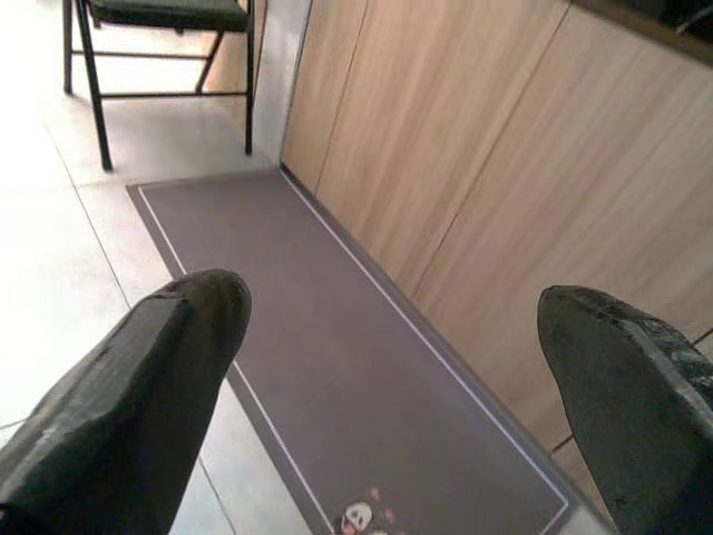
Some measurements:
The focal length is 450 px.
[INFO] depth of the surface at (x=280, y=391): 0.905 m
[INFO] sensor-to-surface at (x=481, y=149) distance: 0.906 m
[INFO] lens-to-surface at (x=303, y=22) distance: 1.213 m
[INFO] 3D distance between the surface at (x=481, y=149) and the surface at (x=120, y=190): 0.922 m
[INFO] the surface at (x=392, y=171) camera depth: 1.110 m
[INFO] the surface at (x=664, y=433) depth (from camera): 0.063 m
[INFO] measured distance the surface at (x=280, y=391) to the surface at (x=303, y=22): 0.954 m
